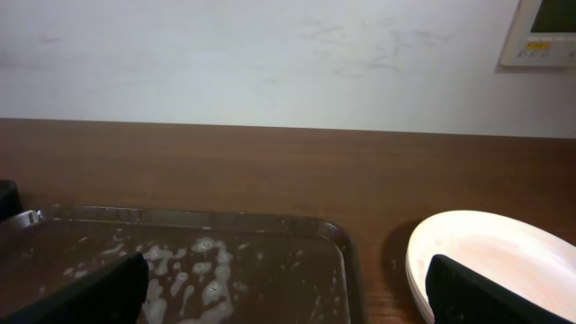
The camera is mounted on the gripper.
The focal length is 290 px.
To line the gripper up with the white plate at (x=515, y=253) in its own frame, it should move 24.8 cm right and 15.0 cm down.
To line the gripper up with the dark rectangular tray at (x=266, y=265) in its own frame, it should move 2.0 cm left and 15.5 cm down.
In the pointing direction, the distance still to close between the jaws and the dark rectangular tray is 16.0 cm.
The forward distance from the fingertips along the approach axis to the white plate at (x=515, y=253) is 17.3 cm.
